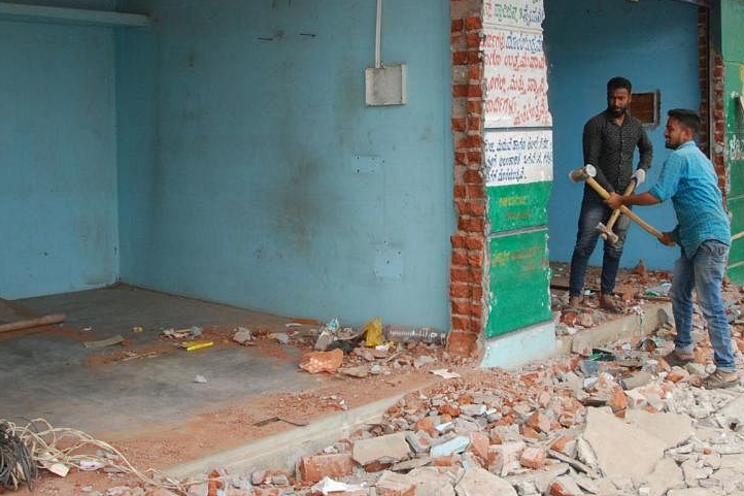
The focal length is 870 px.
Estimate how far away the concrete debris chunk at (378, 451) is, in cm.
418.8
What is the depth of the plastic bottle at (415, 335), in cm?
567.2
